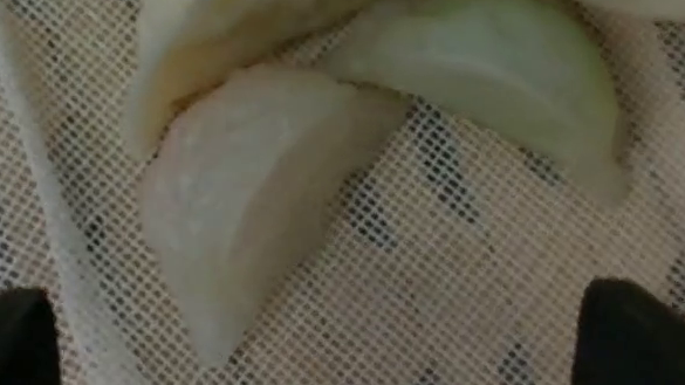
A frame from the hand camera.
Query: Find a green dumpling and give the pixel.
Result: [484, 76]
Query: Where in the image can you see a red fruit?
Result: I can't see the red fruit here.
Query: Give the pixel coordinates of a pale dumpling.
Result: [235, 198]
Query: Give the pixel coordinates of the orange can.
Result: I can't answer that: there isn't an orange can in the photo.
